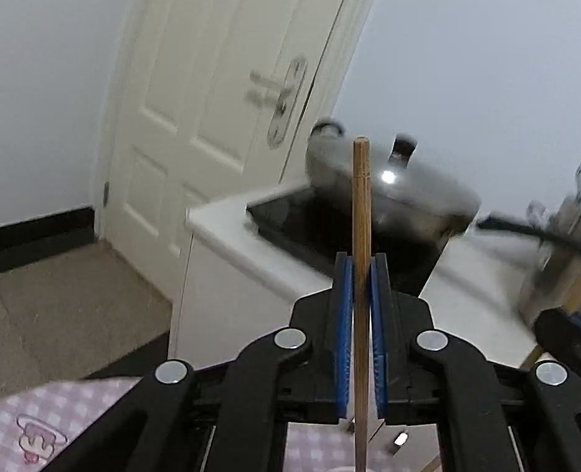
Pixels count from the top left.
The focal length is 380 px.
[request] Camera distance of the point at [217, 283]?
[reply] about 0.575 metres
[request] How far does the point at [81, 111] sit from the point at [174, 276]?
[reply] about 0.755 metres
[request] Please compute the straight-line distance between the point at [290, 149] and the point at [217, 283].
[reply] about 0.543 metres
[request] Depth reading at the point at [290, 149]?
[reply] about 1.013 metres
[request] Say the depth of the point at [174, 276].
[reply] about 1.440 metres
